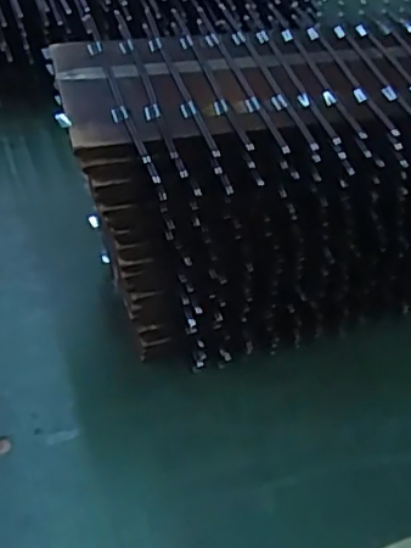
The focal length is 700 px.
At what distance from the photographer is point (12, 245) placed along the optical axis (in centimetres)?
36.9

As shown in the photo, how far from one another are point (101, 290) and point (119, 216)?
0.326ft

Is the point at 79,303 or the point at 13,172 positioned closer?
the point at 79,303

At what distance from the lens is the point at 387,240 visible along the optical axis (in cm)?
30.4

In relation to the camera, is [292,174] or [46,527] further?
[46,527]

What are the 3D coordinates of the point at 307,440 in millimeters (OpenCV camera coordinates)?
(44, 71, 321)

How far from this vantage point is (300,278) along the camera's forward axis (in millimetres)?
304

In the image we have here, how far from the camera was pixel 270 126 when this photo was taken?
260mm

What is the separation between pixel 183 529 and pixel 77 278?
0.131 metres

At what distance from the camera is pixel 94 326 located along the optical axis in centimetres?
34.3

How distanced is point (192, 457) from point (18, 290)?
0.119 metres

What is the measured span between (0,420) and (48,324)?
5.2cm

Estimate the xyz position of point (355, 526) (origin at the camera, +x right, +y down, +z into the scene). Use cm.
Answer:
(6.0, 10.0, 30.0)

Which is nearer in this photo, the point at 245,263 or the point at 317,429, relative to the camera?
the point at 245,263

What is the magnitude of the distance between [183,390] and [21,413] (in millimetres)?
72

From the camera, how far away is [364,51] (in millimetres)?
297

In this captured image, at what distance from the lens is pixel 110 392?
32.4cm

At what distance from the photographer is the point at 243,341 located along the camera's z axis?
32.4cm

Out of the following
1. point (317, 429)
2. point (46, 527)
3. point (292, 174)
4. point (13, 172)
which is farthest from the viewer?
point (13, 172)

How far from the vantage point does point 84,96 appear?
0.259 m

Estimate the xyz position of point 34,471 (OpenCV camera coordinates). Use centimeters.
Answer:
(-7.0, 8.0, 29.9)

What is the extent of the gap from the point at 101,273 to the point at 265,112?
0.454ft

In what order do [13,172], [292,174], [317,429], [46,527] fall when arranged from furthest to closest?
1. [13,172]
2. [317,429]
3. [46,527]
4. [292,174]
